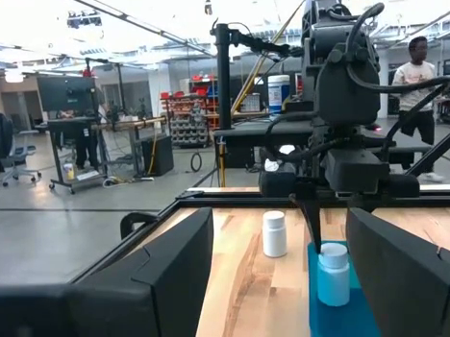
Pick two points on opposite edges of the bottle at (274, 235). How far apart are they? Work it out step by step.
Real span ~ 7.5 cm
Endpoints: (274, 210), (274, 256)
Apparent span = 256 - 210 = 46 px
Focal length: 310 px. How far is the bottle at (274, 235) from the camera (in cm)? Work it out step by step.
Depth = focal length * real span / apparent span = 310 * 7.5 / 46 = 50.5 cm
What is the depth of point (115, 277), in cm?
6.0
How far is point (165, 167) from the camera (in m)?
4.077
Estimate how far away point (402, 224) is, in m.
0.589
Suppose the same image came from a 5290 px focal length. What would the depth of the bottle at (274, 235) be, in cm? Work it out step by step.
Depth = focal length * real span / apparent span = 5290 * 7.5 / 46 = 862.5 cm
